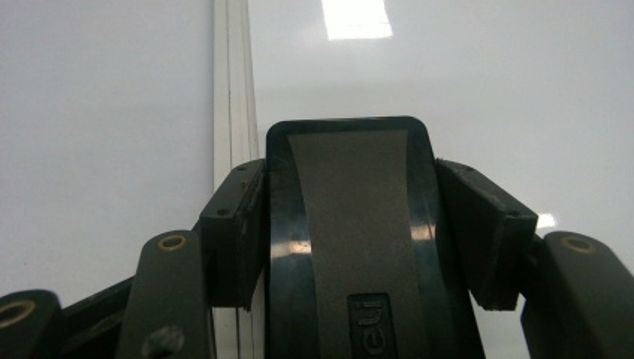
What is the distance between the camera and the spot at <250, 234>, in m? Somewhere near 0.075 m.
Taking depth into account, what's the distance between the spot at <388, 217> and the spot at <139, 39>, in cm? I get 16.8 cm.
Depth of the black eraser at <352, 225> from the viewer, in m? It's about 0.080 m away.
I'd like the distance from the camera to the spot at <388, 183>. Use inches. Maybe 3.4 in.
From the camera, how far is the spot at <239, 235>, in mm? Approximately 69 mm.
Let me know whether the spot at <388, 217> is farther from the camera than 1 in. Yes.
